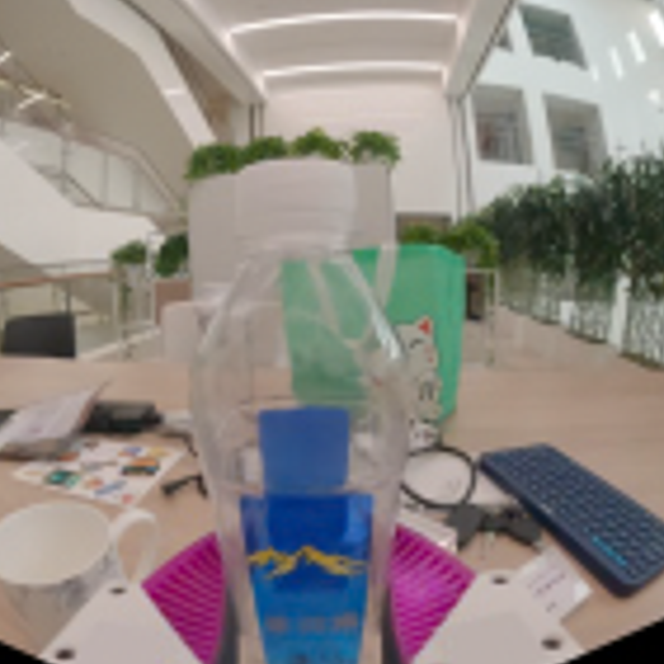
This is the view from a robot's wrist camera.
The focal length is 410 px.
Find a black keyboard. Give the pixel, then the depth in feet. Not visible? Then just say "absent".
(586, 515), 1 ft

